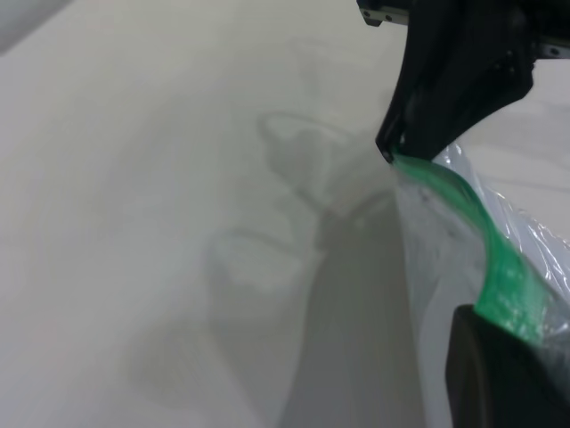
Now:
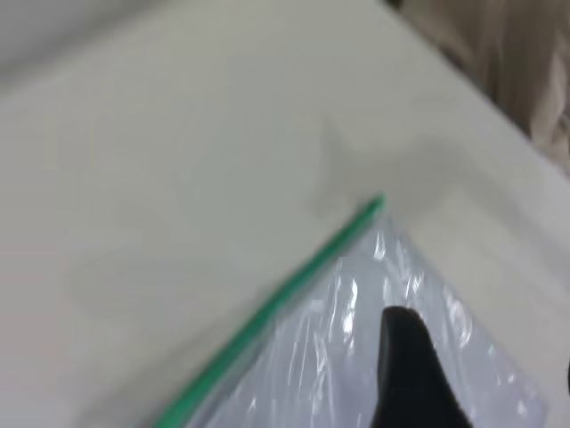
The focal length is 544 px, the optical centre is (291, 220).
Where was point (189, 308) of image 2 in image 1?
[201, 300]
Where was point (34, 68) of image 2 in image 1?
out of view
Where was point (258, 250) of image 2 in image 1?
[265, 205]
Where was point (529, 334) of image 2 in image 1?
out of view
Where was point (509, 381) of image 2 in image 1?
out of view
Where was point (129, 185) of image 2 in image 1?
[76, 181]
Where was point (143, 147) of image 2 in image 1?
[81, 134]
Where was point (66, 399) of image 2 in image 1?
out of view
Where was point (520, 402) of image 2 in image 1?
out of view
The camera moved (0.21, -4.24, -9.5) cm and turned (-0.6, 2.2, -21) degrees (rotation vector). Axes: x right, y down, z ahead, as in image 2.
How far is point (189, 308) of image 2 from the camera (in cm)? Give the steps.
Same point in image 1: (201, 300)
Lens distortion: small
With the camera's turn undone = (201, 300) rotated by (0.6, -2.2, 21) degrees = (158, 253)
Parallax in y = 253 - 308 = -55 px
Pixels from centre = 253 - 220 = 33 px
Depth = (focal length * move down - pixels from centre * move ahead) / parallax = (544 * (-4.24) - 33 * (-9.5)) / (-55) = (-2306.56 - (-313.5)) / (-55) = -1993.06 / (-55) = 36.2 cm
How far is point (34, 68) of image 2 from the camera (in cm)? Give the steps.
Same point in image 1: out of view, so can't triangulate
Depth by eye: about 39.2 cm
